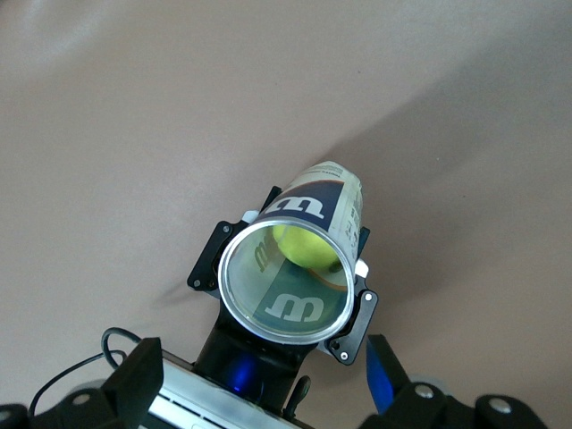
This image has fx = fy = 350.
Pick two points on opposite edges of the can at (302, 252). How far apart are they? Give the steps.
Actual size ~ 7.0 cm
Edge pixels: (227, 246), (356, 257)
Size in the image = sqrt((356 - 227)**2 + (257 - 246)**2) = 129 px
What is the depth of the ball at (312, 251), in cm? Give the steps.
Actual size ~ 4.7 cm
Edge pixels: (272, 234), (335, 262)
Size in the image = sqrt((335 - 272)**2 + (262 - 234)**2) = 69 px
Depth = focal length * actual size / size in the image = 350 * 4.7 / 69 = 23.8 cm
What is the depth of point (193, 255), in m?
0.440
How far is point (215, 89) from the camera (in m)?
0.364
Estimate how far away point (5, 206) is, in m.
0.472
